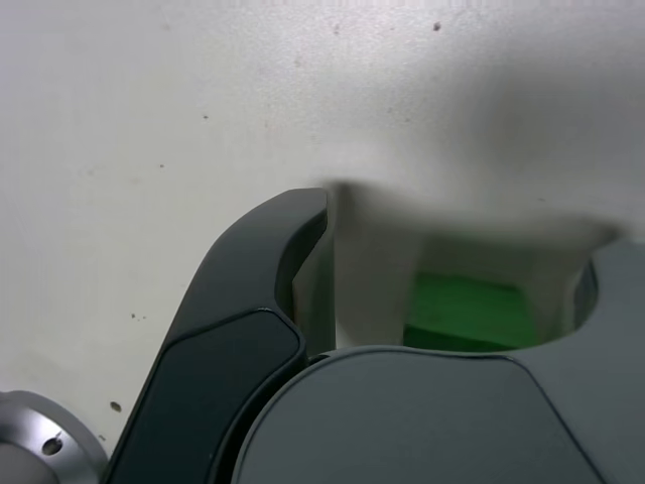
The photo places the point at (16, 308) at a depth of 0.25 m.
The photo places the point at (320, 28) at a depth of 0.13 m.
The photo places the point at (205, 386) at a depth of 0.06 m.
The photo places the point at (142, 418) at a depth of 0.06 m.
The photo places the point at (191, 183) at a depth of 0.17 m.
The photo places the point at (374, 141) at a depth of 0.14 m.
